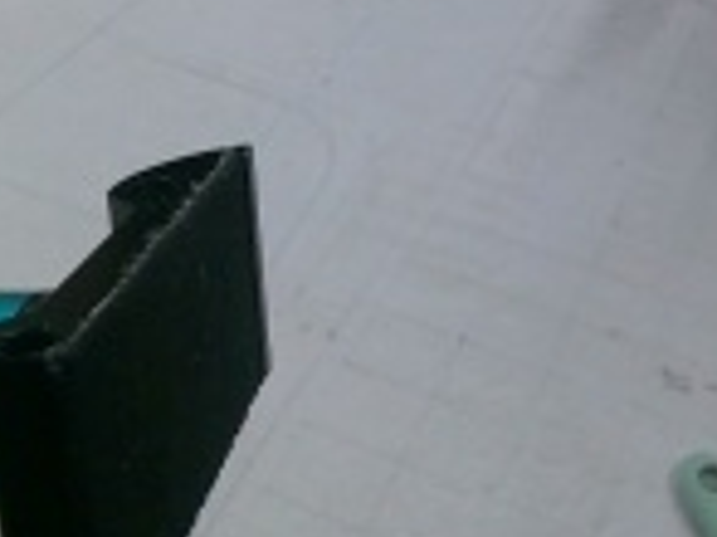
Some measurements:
Checking the spot at pixel (x=143, y=436) against the spot at pixel (x=675, y=246), the one with less depth is the spot at pixel (x=143, y=436).
Between the spot at pixel (x=309, y=485) and the spot at pixel (x=597, y=134), the lens is nearest to the spot at pixel (x=309, y=485).
The distance separating the spot at pixel (x=597, y=134) and the spot at pixel (x=143, y=436) is roughly 276 mm.
Seen from the camera, the spot at pixel (x=714, y=358) lies at a depth of 276 mm.
Between the spot at pixel (x=524, y=231) and the spot at pixel (x=217, y=524), the greater distance from the camera belongs to the spot at pixel (x=524, y=231).
Going straight from the spot at pixel (x=217, y=524) to the spot at pixel (x=309, y=485) covers 21 mm.
distance from the spot at pixel (x=524, y=231) to the spot at pixel (x=714, y=358) is roughly 65 mm
